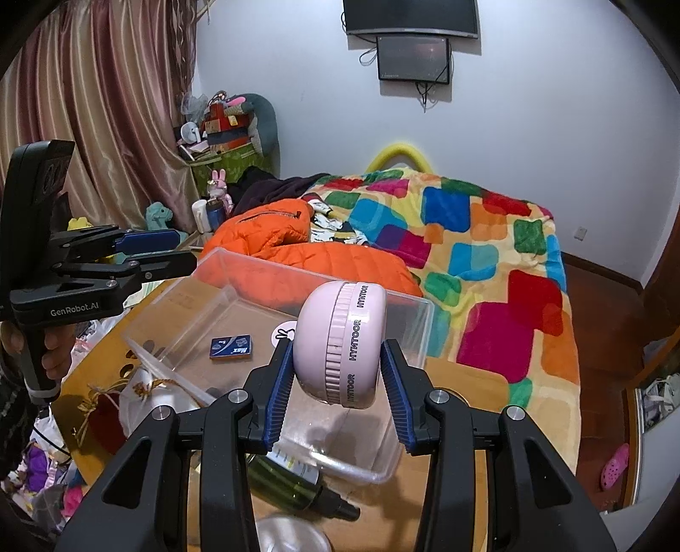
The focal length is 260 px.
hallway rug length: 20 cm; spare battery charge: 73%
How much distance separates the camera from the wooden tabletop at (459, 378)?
243 mm.
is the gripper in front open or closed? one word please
closed
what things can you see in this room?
there's a bed with a colorful patchwork blanket, an orange jacket, a clear plastic bin, a green bottle, a pink round object, curtains and a wall-mounted screen.
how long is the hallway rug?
20 cm
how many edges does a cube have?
a cube has 12 edges.
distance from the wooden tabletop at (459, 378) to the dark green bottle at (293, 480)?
194 mm.
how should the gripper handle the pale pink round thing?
hold it gently but firmly by its sides so the smooth, rounded surface doesn't slip.
